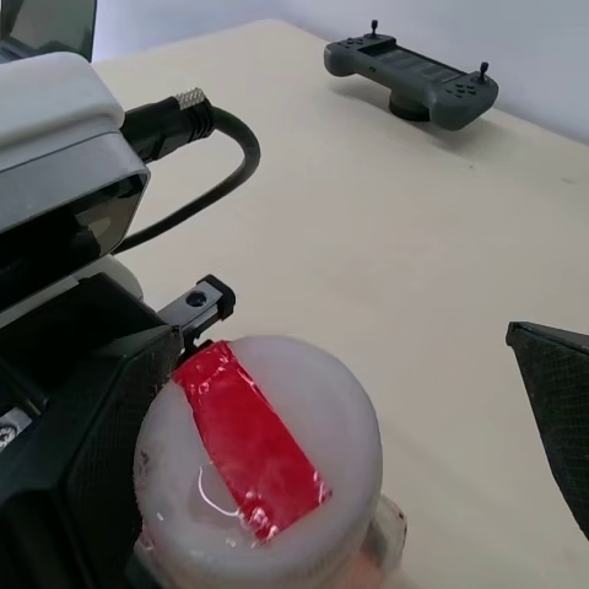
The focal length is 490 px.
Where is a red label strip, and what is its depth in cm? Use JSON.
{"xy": [275, 485], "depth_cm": 7.9}
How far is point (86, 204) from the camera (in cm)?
9.8
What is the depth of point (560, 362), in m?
0.082
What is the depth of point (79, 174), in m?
0.092
